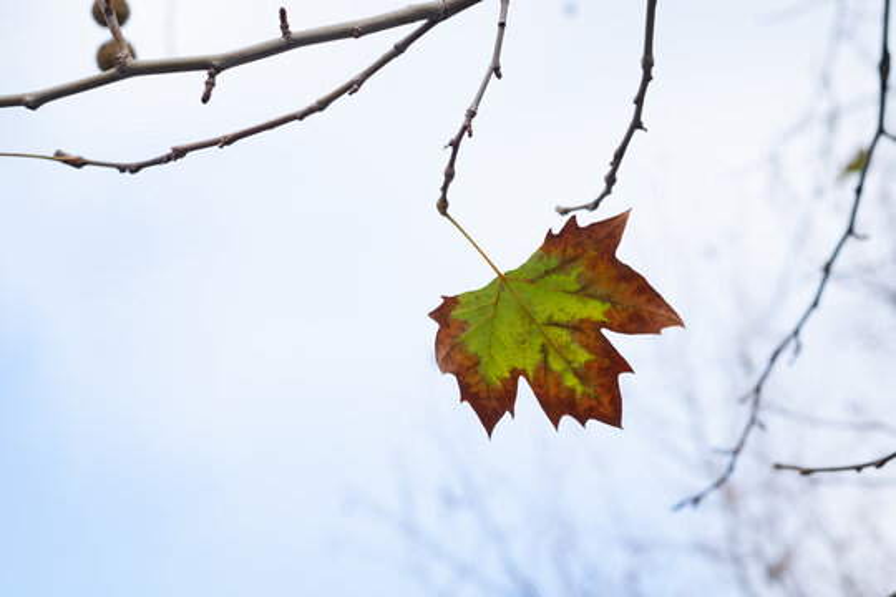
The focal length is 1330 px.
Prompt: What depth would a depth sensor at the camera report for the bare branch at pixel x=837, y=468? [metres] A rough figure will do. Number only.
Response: 0.98

